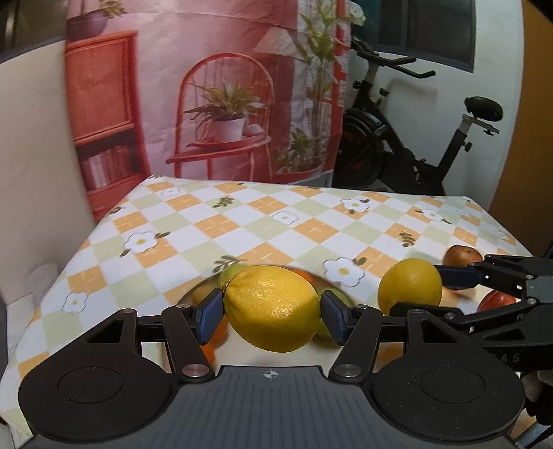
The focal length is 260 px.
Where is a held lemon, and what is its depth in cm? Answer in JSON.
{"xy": [273, 309], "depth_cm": 12.9}
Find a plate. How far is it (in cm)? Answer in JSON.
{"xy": [194, 294], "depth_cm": 25.3}
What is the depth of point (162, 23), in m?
0.516
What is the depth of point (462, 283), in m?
0.180
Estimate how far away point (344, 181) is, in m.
1.516
